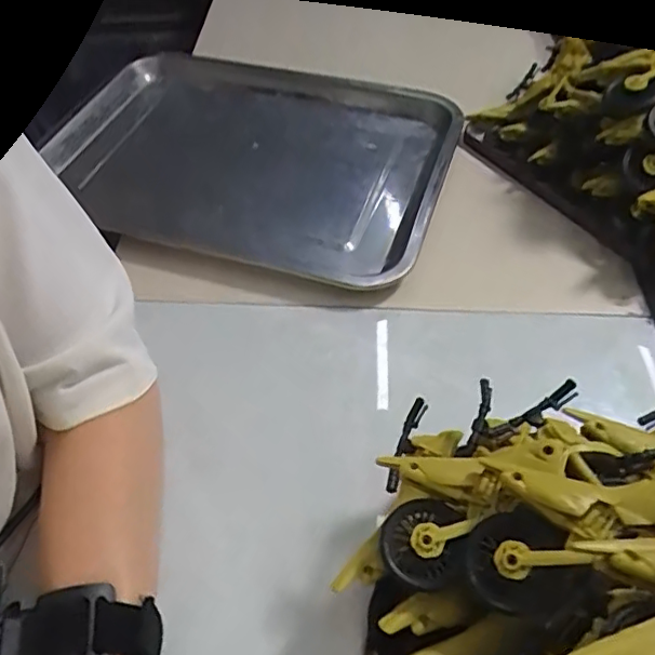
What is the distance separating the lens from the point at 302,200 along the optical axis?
51.2 cm

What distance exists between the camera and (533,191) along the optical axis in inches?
20.49

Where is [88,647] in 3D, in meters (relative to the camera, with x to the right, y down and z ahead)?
(-0.100, 0.134, 0.259)

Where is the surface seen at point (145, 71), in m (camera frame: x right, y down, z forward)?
(-0.180, -0.253, 0.614)

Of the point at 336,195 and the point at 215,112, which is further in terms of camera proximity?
the point at 215,112

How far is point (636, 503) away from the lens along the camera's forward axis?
0.242 meters

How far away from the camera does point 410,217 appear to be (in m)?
0.494

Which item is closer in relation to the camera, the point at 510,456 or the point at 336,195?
the point at 510,456

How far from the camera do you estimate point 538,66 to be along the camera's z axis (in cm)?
53.5

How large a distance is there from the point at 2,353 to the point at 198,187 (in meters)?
0.267

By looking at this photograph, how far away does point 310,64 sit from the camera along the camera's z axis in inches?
22.07

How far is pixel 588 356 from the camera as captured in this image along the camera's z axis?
0.414m

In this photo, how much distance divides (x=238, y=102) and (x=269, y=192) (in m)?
0.130

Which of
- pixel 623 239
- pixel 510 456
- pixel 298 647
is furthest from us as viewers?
pixel 623 239

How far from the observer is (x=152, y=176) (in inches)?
20.60

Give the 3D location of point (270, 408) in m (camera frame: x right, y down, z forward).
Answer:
(-0.037, 0.052, 0.401)

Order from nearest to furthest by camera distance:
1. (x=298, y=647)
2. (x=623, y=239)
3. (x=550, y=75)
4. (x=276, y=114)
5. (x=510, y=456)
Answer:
1. (x=510, y=456)
2. (x=298, y=647)
3. (x=623, y=239)
4. (x=550, y=75)
5. (x=276, y=114)

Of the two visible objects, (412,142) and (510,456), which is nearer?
(510,456)

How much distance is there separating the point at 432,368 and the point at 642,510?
193 mm

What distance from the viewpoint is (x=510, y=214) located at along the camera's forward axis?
1.683ft

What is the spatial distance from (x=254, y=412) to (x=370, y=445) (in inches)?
3.02

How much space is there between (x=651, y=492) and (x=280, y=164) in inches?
15.64

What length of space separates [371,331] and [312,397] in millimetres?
65
